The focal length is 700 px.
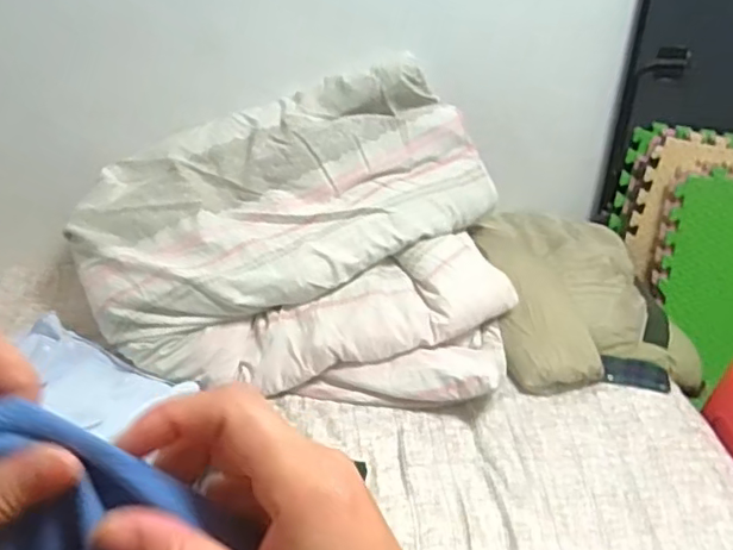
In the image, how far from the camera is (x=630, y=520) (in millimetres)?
1079

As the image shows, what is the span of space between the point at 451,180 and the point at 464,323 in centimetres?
30.7

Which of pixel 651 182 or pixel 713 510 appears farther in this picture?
pixel 651 182

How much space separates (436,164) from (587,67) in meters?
0.42

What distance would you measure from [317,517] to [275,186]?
46.40 inches

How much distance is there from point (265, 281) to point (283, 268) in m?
0.04

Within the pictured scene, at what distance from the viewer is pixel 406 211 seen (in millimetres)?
1327

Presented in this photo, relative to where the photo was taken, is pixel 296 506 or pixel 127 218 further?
pixel 127 218

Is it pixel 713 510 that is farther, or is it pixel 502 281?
pixel 502 281

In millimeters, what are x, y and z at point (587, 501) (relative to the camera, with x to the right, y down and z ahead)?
(348, 357, 1100)

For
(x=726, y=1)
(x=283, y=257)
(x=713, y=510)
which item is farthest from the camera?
(x=726, y=1)

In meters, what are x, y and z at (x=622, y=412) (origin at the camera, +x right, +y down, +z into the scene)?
(0.451, 0.242, 1.228)

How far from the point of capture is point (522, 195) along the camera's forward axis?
1.68 m

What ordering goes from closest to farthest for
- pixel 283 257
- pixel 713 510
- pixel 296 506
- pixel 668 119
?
pixel 296 506, pixel 713 510, pixel 283 257, pixel 668 119

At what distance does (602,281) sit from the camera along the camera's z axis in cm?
141.0

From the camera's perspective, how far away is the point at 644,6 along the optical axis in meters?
1.43

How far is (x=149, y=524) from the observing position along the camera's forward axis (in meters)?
0.21

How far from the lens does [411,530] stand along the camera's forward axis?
106.8cm

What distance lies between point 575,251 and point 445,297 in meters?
0.38

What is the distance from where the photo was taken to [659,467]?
3.745ft

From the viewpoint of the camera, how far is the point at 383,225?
1307 mm

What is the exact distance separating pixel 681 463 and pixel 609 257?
48.0 cm

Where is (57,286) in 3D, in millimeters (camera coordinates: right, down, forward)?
(-704, 26, 1605)
